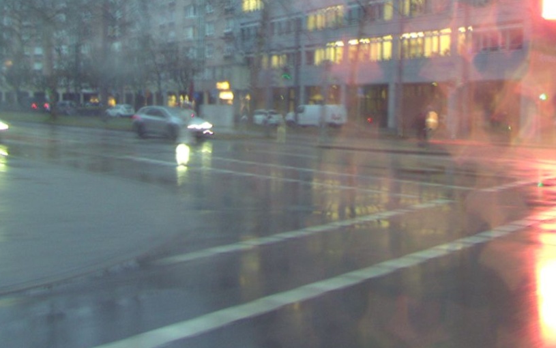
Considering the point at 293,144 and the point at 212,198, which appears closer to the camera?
the point at 212,198

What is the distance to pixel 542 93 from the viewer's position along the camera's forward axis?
48.8 meters

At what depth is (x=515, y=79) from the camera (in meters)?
53.9

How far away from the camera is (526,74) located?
4891 cm

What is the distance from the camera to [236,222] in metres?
9.72

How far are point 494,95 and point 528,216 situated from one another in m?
44.8

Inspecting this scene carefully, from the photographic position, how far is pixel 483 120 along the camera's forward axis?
57.2 m

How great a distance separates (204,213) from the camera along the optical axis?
34.0ft

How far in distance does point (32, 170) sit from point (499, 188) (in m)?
9.85

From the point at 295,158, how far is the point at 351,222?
10757mm

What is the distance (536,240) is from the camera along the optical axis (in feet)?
30.3

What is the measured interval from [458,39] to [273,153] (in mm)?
35304

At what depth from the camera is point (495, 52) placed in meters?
50.8

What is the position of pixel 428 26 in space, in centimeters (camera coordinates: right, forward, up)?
(1131, 5558, 1112)

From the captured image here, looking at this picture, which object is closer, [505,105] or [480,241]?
[480,241]

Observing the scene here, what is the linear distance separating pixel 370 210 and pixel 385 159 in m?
10.0

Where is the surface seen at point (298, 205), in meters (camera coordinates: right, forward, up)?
(0.28, 11.61, -0.50)

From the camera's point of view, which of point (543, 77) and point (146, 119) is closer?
point (146, 119)

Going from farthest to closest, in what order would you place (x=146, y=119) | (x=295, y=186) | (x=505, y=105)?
1. (x=505, y=105)
2. (x=146, y=119)
3. (x=295, y=186)

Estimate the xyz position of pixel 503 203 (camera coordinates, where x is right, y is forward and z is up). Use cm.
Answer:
(374, 1271, -45)

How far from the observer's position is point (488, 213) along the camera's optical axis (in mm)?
11363

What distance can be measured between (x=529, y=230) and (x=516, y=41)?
42.6 meters

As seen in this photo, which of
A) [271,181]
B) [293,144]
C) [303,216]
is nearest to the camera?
[303,216]
